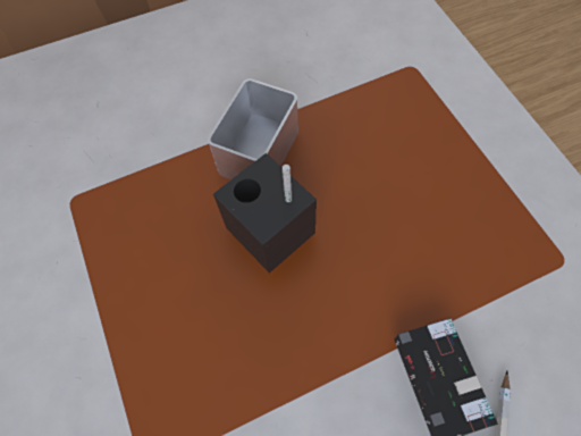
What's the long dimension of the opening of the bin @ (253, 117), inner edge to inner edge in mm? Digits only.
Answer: 88
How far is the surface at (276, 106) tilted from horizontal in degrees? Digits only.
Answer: 90
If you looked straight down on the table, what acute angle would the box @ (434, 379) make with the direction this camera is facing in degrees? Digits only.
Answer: 12
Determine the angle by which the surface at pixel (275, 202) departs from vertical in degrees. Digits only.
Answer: 90
